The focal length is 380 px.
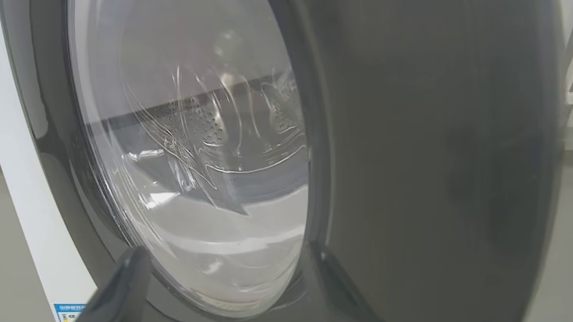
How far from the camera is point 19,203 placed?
44.8 cm

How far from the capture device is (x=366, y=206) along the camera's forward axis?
0.126 metres

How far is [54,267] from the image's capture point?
19.51 inches

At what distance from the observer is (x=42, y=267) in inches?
19.46

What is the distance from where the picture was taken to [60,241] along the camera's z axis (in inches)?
18.77

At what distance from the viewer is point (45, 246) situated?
0.480m

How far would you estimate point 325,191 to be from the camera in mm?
135

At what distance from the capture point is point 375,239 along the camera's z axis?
0.416ft

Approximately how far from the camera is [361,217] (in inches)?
5.03
